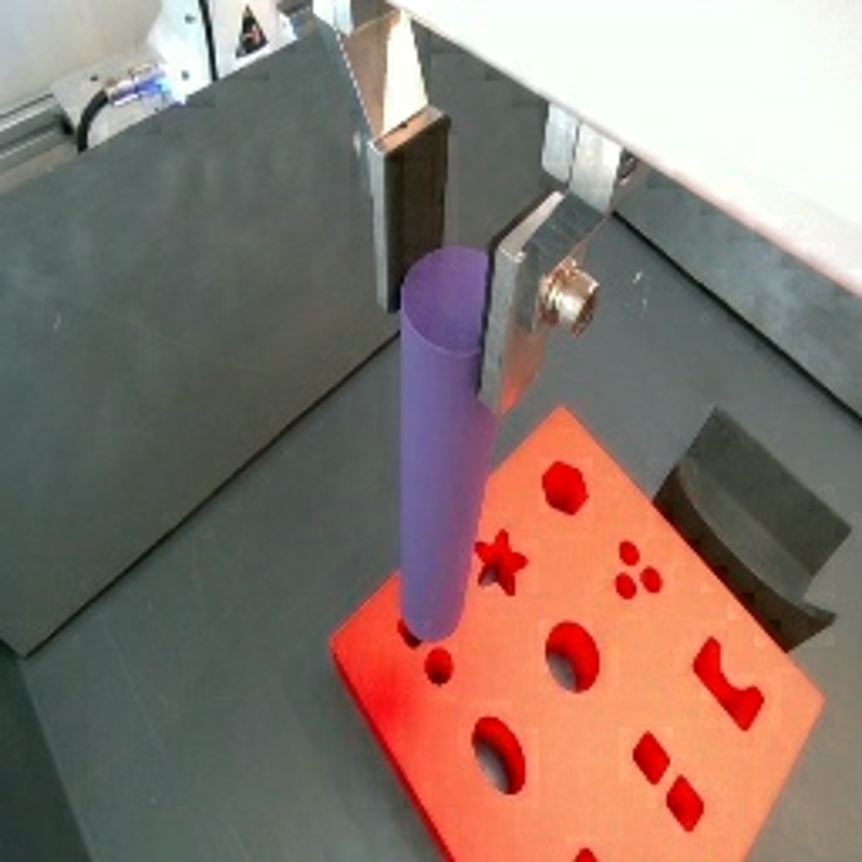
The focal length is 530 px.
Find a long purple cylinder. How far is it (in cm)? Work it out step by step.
Position in the image: (436, 456)
Edge pixels: (403, 443), (490, 445)
Span in the image = sqrt((490 - 403)^2 + (445 - 443)^2) = 87 px
Actual span ≈ 3.0 cm
Depth = focal length * actual span / span in the image = 530 * 3.0 / 87 = 18.3 cm
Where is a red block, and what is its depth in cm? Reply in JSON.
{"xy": [624, 691], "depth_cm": 32.8}
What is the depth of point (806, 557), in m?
0.415
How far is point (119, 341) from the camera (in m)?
0.377
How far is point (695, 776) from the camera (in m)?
0.309
